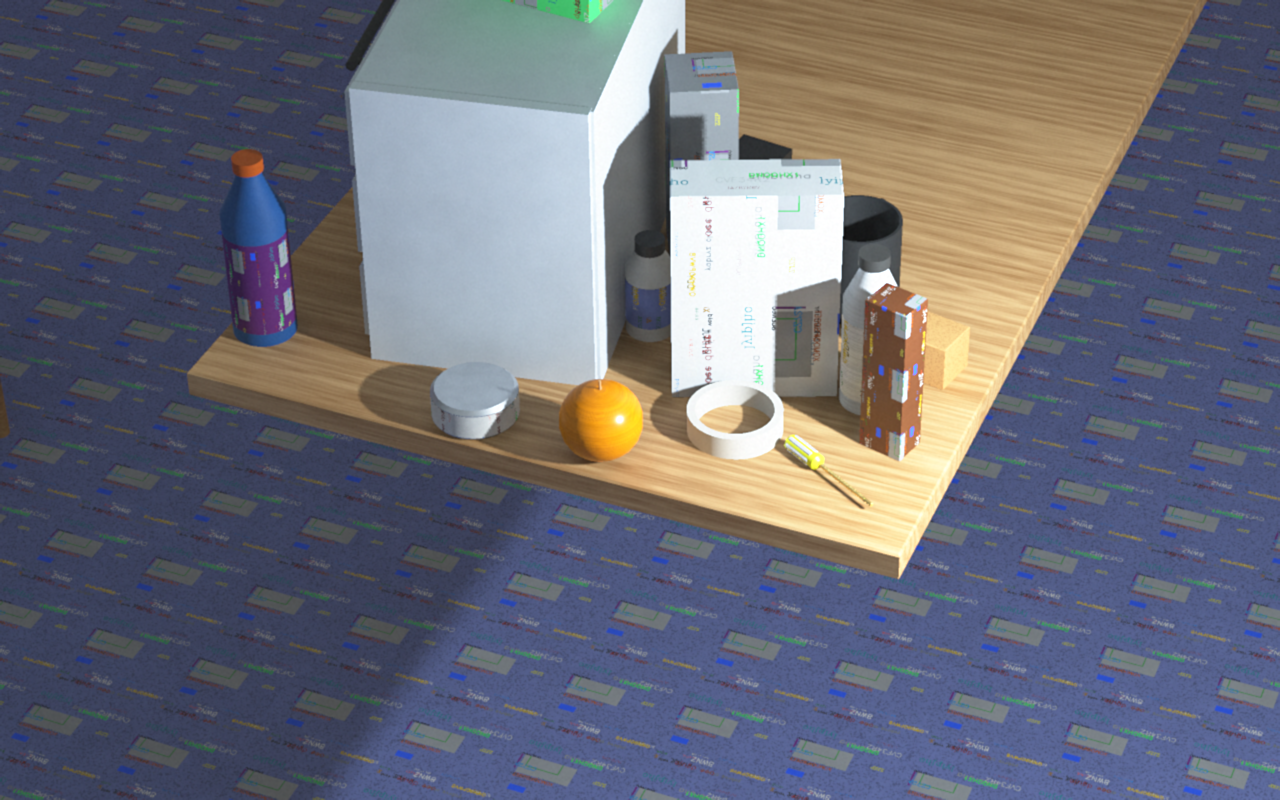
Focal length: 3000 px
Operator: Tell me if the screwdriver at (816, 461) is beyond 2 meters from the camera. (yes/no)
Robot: Yes.
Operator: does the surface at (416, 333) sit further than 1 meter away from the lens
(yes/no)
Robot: Yes.
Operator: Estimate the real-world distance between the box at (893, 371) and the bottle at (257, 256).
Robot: Straight line: 0.6 meters.
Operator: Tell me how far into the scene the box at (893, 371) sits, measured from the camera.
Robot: The box at (893, 371) sits about 2.8 meters away.
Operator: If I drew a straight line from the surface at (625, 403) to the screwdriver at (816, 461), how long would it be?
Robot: Just about 0.2 meters.
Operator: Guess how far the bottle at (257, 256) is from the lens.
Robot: Around 2.9 meters.
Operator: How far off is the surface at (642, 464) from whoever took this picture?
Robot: The depth is 2.8 meters.
